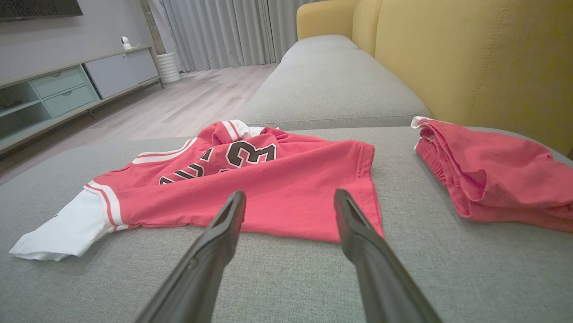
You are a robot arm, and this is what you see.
[request] Looking at this photo, what's the depth of the low cabinet seen at [67, 85]?
[reply] Depth: 67.0 inches.
[request] Looking at this photo, what's the depth of the surface at [367, 39]?
[reply] Depth: 57.6 inches.
[request] Looking at this photo, what's the depth of the surface at [111, 211]?
[reply] Depth: 9.9 inches.
[request] Looking at this photo, what's the depth of the surface at [78, 124]?
[reply] Depth: 79.8 inches.
[request] Looking at this photo, what's the depth of the surface at [134, 306]?
[reply] Depth: 7.3 inches.
[request] Looking at this photo, what's the depth of the surface at [219, 64]?
[reply] Depth: 141.7 inches.
[request] Farther one, the surface at [463, 106] or the surface at [413, 133]?
[reply] The farther one is the surface at [463, 106].
